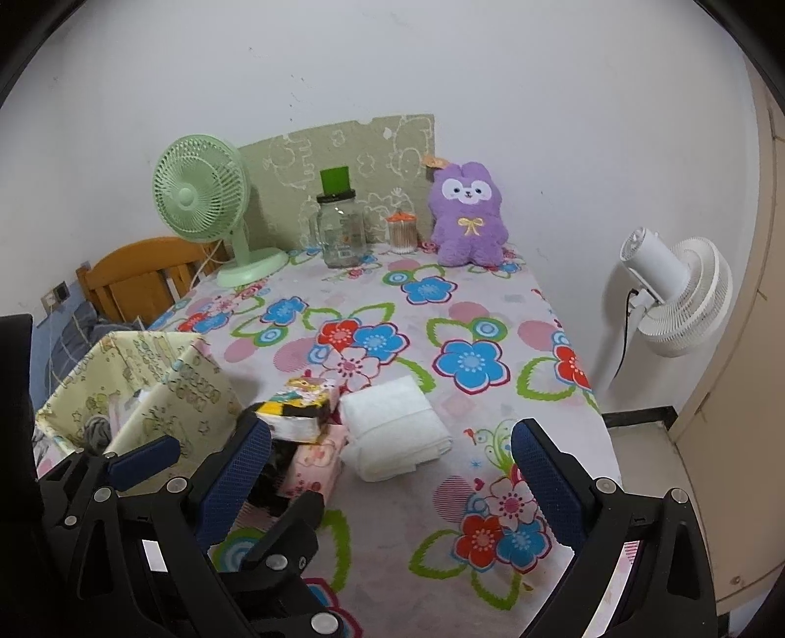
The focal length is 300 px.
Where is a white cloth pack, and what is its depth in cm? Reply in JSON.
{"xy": [396, 430], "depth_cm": 21.1}
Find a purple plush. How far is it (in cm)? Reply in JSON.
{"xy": [464, 200], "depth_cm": 47.9}
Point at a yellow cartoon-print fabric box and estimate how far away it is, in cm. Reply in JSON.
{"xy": [189, 402], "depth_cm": 19.7}
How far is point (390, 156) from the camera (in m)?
0.545
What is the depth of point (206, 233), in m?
0.467
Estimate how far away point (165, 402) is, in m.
0.172
